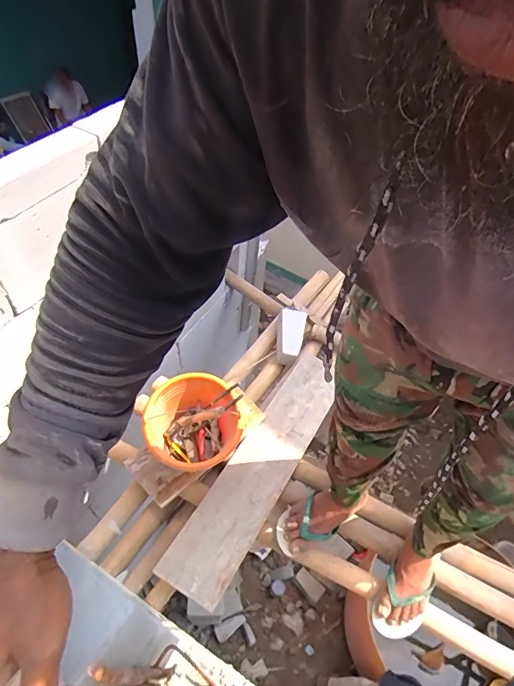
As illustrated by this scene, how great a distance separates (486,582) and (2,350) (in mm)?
1331

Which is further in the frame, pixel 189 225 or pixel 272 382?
pixel 272 382

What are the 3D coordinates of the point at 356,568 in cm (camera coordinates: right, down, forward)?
(26.1, 59.0, 110.5)

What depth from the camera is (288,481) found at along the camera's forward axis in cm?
120.3

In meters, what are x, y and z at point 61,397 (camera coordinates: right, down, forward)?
(-0.151, 0.042, 0.325)

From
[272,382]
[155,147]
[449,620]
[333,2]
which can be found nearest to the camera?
[333,2]

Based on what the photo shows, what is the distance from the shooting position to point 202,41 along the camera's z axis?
0.247m

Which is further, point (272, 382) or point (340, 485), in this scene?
point (272, 382)

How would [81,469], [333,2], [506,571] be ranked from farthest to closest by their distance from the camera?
[506,571] → [81,469] → [333,2]

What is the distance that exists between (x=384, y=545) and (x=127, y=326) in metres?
1.074

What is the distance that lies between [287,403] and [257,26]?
119.9 centimetres

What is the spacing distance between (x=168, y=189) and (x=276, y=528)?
105.0 centimetres

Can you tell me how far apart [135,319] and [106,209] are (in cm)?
8.8

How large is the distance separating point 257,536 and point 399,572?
368 millimetres

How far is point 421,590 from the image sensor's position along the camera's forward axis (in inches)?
41.21

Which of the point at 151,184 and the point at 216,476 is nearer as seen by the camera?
the point at 151,184

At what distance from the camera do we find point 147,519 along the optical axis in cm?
120.2

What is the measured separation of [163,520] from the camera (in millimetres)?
1197

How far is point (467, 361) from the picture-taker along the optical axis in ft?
1.360

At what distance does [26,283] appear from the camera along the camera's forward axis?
87.4 centimetres

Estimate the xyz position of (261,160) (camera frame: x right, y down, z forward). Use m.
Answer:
(0.003, -0.128, 0.295)

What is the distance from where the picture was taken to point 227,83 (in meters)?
0.254

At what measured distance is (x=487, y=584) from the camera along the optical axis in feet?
3.662
